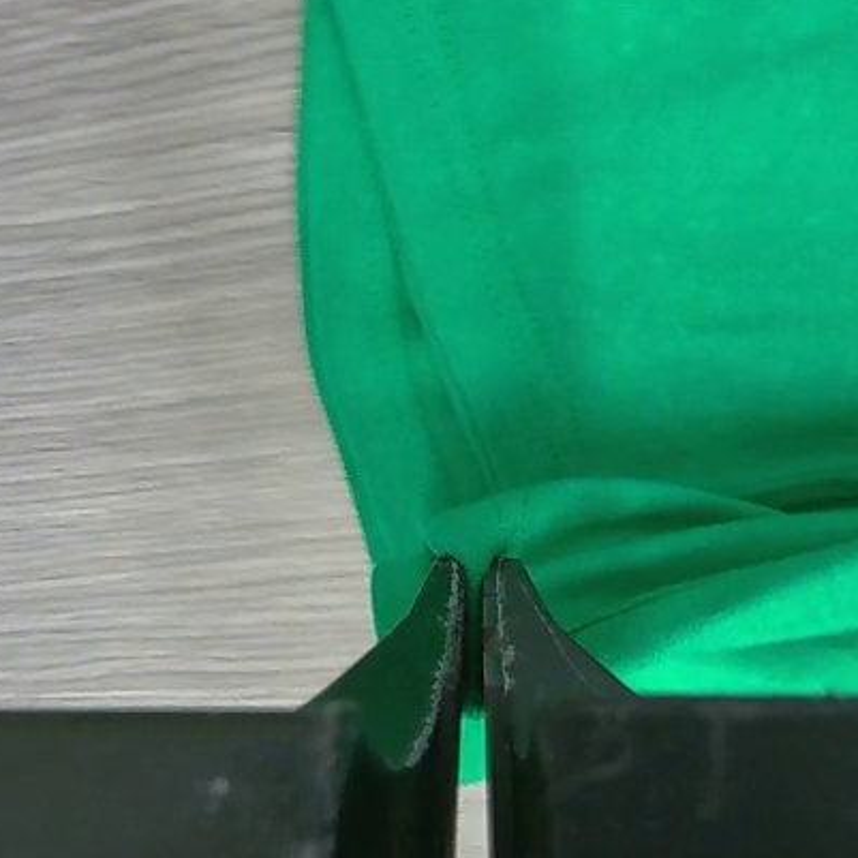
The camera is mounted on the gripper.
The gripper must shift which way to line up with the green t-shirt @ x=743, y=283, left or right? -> Right.
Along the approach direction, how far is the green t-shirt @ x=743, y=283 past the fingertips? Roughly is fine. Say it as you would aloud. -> Six centimetres.
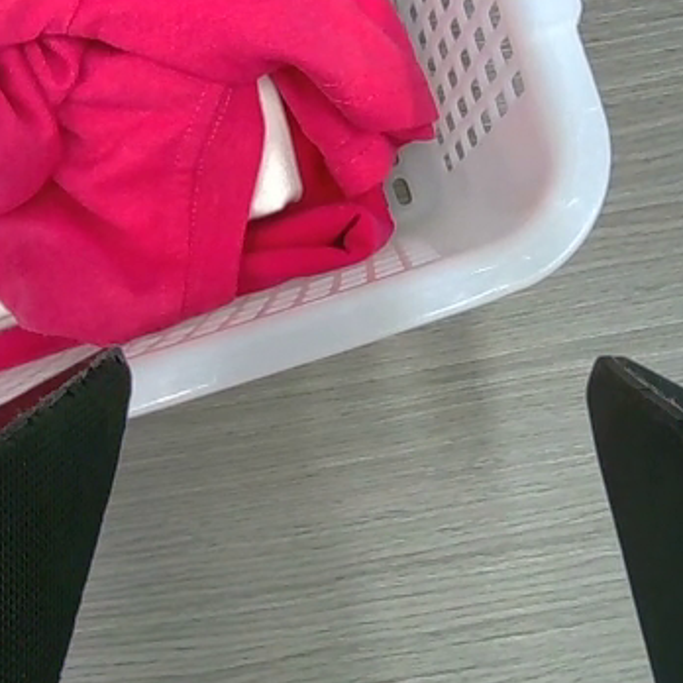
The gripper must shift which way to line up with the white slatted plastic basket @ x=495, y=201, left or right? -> Right.
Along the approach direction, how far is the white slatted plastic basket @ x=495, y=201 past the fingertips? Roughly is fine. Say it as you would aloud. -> Eight centimetres.
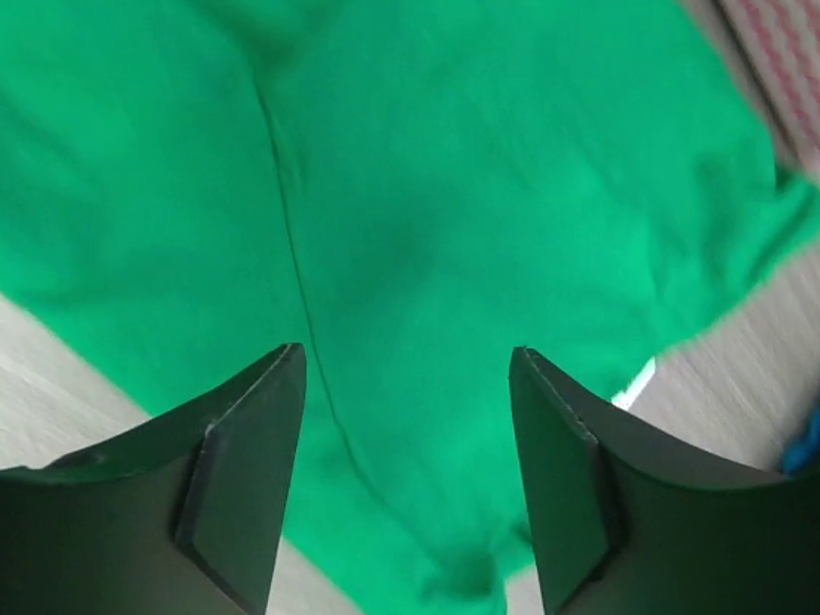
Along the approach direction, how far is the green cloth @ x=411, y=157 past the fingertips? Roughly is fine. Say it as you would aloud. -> Seven centimetres.
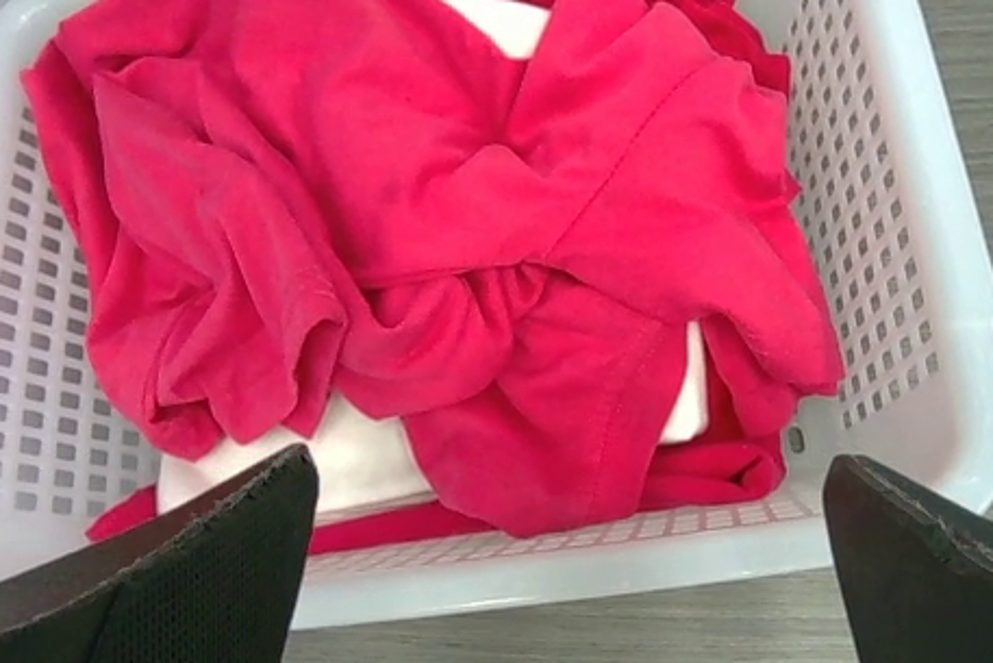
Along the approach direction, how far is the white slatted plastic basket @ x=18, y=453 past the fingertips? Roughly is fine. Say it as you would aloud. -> Nine centimetres.
